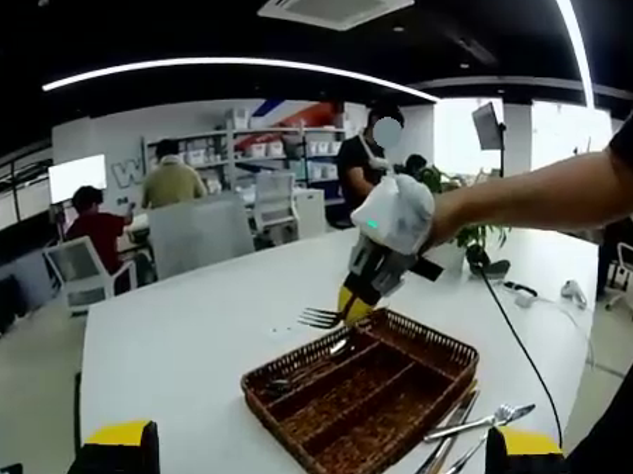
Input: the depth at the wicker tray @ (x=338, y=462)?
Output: 309 millimetres, roughly.
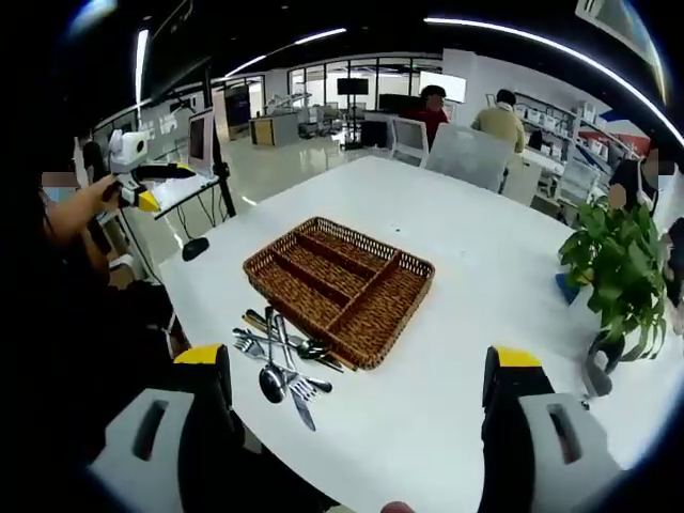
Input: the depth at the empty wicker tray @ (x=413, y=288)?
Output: 475 millimetres, roughly.
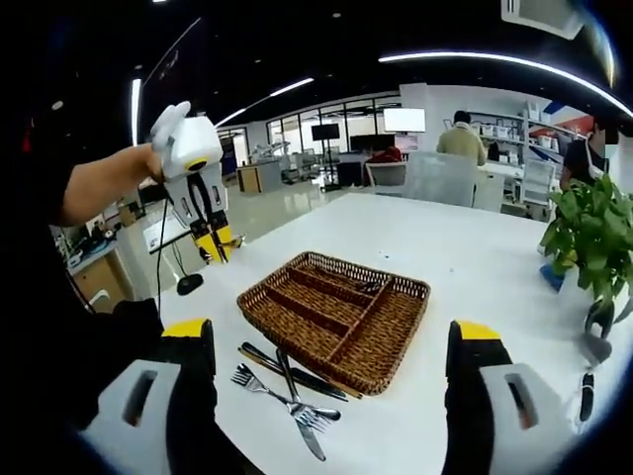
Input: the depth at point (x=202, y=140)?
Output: 175 millimetres, roughly.
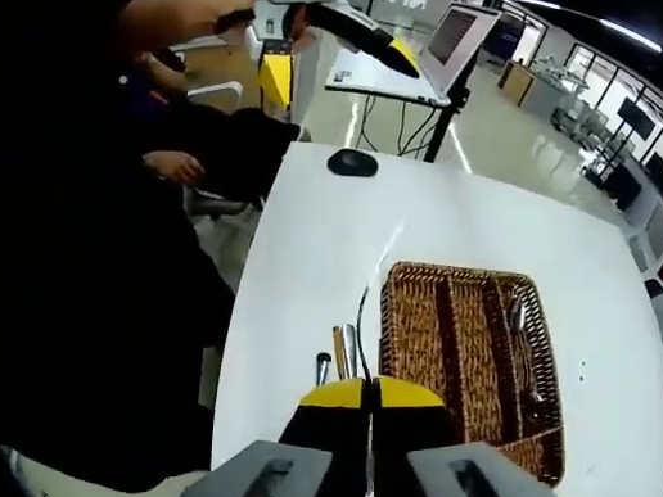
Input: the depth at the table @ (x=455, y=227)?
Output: 477 millimetres, roughly.
